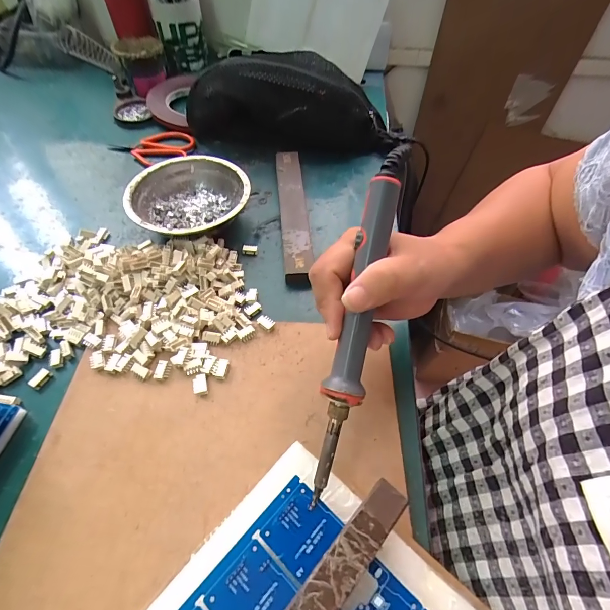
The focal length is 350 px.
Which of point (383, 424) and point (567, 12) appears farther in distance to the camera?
point (567, 12)

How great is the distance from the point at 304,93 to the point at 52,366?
394 mm

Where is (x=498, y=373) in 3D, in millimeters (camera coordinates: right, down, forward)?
(134, 47, 242)

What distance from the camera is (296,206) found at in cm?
40.1

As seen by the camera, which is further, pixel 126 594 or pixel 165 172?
pixel 165 172

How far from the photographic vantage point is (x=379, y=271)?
19.3cm

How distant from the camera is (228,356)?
0.996 feet

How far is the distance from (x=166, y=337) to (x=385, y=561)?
0.227 meters

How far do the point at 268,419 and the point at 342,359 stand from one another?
0.324ft

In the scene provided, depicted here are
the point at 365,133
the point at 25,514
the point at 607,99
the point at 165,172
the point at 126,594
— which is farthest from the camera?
the point at 607,99

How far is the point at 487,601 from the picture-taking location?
21.8 centimetres

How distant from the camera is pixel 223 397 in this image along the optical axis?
28.3 cm

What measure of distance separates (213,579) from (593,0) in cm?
81.0

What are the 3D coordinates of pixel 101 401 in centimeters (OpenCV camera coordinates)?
(-16.1, 7.6, 27.6)

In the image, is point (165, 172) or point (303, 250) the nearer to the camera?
point (303, 250)

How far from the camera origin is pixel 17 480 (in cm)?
24.7

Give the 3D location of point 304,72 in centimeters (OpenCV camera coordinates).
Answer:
(-0.1, -27.7, 41.5)

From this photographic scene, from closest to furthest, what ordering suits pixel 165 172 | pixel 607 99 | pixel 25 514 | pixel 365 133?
pixel 25 514 → pixel 165 172 → pixel 365 133 → pixel 607 99

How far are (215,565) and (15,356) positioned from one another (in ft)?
0.774

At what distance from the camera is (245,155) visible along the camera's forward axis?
1.594 feet

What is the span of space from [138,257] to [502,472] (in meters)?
0.341

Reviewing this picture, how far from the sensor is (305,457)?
244 millimetres

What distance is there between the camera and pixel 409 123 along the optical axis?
701 millimetres
